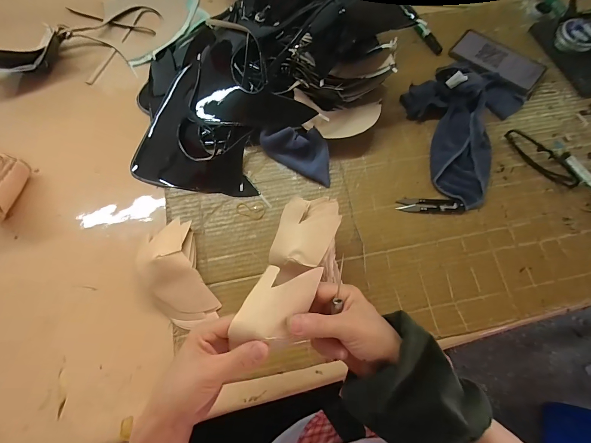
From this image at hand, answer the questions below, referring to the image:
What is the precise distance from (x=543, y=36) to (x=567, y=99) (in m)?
0.151

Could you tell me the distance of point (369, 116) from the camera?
496 millimetres

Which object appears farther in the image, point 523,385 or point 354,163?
point 523,385

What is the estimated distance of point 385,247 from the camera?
1.531 feet

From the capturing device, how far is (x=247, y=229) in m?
0.474

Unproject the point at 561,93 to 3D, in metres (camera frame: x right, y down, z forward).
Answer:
(0.493, -0.237, 0.557)

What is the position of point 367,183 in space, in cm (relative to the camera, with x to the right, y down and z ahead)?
(12.1, -6.4, 50.2)

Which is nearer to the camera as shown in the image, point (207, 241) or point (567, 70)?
point (207, 241)

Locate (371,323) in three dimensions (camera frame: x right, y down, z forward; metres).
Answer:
(0.071, 0.095, 0.279)

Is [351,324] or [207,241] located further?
[207,241]

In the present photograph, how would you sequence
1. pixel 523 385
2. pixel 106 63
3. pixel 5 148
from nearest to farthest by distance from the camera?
pixel 5 148 → pixel 106 63 → pixel 523 385

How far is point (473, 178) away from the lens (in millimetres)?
499

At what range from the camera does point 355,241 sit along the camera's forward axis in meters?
0.468

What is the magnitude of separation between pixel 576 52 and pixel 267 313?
0.747 meters

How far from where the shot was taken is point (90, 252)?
45.1 cm

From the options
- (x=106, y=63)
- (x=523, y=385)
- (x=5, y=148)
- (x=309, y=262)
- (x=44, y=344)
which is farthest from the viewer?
(x=523, y=385)

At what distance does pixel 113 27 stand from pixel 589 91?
93.0 centimetres

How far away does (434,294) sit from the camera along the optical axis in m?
0.442

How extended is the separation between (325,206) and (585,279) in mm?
410

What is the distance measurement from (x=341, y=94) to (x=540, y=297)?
0.429 metres

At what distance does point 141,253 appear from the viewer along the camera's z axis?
43.2 cm

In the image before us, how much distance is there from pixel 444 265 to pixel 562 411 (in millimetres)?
969

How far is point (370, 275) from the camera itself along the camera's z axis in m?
0.452
